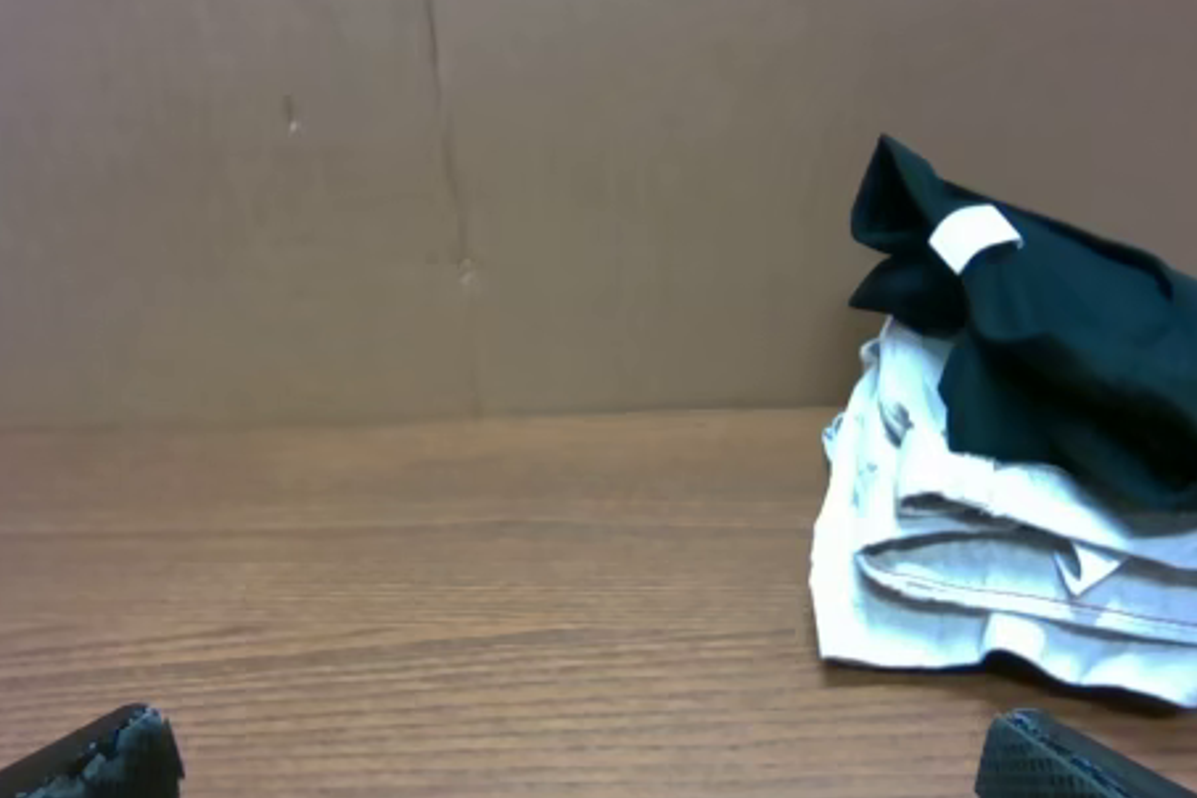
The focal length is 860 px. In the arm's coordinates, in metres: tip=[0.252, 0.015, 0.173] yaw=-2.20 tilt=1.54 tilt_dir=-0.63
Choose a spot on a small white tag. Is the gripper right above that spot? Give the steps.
Small white tag: pixel (973, 228)
Spot straight below the gripper: below the picture
Error right in the picture ≈ 0.168 m
Error up in the picture ≈ 0.300 m
Picture right, in the arm's axes = (cos(yaw), sin(yaw)) = (cos(-2.20), sin(-2.20)) = (-0.589, -0.808)
Picture up, in the arm's axes = (-sin(yaw), cos(yaw)) = (0.808, -0.589)
Move = error right * picture right + error up * picture up = 0.168 * (-0.589, -0.808) + 0.300 * (0.808, -0.589) = (0.143, -0.312) m
New position = tip + move = (0.252, 0.015) + (0.143, -0.312) = (0.395, -0.297) m
Length of the move = sqrt(0.143^2 + (-0.312)^2) = 0.343 m
Lined up (within 0.02 m)? 0.343 >= 0.02, so no
